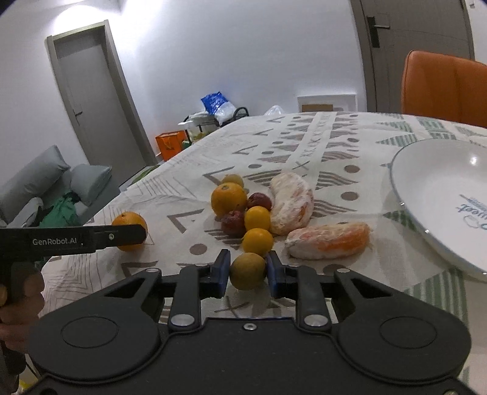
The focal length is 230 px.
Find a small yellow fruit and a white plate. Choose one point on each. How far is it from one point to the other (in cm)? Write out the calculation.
Small yellow fruit: at (257, 240), depth ≈ 17.4 cm
White plate: at (438, 179), depth ≈ 18.2 cm
Difference in the image plane ≈ 20.5 cm
Depth difference = 18.2 - 17.4 = 0.8 cm
Straight-line distance = √(difference in the image plane² + depth difference²) = √(20.5² + 0.8²) = 20.5 cm
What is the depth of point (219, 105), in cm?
184.1
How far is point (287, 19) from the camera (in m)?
1.244
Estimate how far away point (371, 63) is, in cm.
117.4
